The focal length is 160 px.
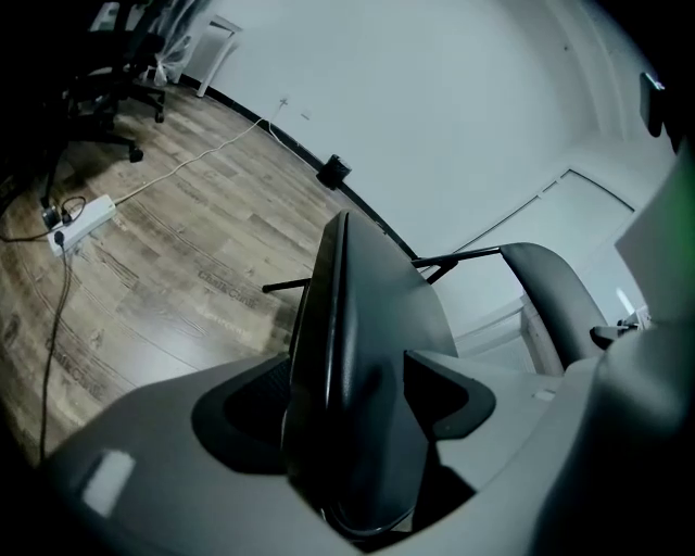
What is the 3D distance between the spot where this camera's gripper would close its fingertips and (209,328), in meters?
0.431

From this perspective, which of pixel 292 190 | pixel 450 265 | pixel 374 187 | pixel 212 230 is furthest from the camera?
pixel 374 187

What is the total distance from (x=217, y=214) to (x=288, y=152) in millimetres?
1128

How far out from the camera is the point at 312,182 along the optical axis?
1.206 m

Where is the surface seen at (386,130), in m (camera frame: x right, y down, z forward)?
(0.359, -1.259, 1.134)

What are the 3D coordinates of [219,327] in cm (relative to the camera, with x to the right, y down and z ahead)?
(-32.8, 13.8, 36.0)

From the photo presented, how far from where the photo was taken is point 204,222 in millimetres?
451

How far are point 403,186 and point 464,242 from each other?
0.951m

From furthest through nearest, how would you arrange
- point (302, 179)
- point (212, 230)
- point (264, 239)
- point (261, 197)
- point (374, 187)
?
point (374, 187), point (302, 179), point (261, 197), point (264, 239), point (212, 230)

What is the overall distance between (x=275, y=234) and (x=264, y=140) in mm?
1063

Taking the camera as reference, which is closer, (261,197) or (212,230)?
(212,230)

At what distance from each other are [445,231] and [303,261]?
176.5 cm

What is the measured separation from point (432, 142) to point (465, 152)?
0.341 metres

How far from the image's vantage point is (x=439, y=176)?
4.362ft

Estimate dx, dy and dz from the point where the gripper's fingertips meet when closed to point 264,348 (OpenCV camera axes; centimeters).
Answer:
(-23.8, 15.6, 31.0)

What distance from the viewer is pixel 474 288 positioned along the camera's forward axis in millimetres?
1317

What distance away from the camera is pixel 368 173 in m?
1.429

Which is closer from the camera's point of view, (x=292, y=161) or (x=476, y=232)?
(x=292, y=161)

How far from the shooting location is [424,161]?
126.5cm

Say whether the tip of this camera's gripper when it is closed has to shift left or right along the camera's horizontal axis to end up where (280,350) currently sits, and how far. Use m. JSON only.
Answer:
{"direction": "left", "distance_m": 0.201}

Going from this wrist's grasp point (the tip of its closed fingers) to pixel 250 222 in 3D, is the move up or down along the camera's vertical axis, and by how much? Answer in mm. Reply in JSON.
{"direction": "up", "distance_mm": 270}

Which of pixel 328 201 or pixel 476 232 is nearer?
pixel 328 201

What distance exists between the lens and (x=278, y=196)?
82.1cm

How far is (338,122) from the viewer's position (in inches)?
44.18

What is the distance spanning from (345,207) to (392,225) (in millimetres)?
668

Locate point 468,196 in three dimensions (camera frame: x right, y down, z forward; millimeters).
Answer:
(1295, -830, 1381)

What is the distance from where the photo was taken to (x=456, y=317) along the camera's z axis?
4.331ft
